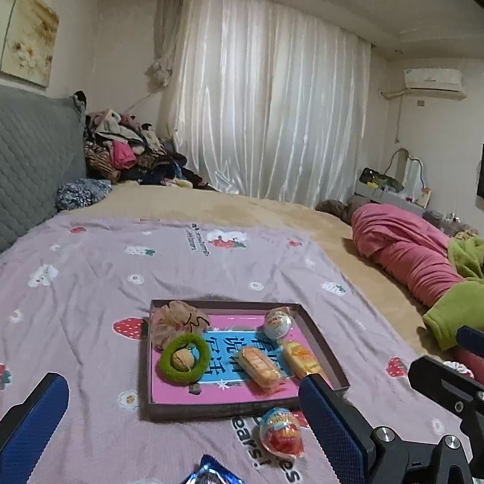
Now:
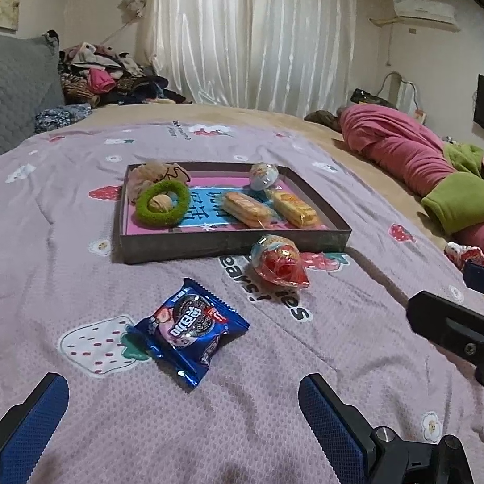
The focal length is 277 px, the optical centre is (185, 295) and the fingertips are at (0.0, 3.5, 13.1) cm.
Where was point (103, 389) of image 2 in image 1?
out of view
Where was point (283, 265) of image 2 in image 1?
[285, 443]
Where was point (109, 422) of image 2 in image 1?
out of view
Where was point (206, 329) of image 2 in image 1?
out of view
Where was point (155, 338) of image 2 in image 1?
out of view
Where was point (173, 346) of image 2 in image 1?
out of view
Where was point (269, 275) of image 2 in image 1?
[272, 449]
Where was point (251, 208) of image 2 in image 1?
[264, 372]
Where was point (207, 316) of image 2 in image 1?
out of view
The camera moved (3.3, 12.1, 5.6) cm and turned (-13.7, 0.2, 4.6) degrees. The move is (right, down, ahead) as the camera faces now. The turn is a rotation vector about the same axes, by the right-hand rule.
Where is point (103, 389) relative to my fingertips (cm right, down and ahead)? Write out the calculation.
In image 1: out of view, so can't triangulate
Estimated depth ≈ 18.6 cm
Right of the camera ≈ -5.9 cm
Down from the camera ≈ 6.8 cm
Offset = (right, down, depth) - fingertips = (-5.9, 6.8, 18.6) - (0.0, 3.5, 13.1) = (-5.9, 3.3, 5.5) cm
Is that point where the fingertips would close? no
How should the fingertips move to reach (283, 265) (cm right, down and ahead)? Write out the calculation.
In image 1: (285, 443)
Lens distortion: too large to triangulate
Estimated depth ≈ 25.1 cm
Right of the camera ≈ 9.3 cm
Down from the camera ≈ -2.8 cm
Offset = (right, down, depth) - fingertips = (9.3, -2.8, 25.1) - (0.0, 3.5, 13.1) = (9.3, -6.3, 12.0) cm
Is that point where the fingertips would close? no
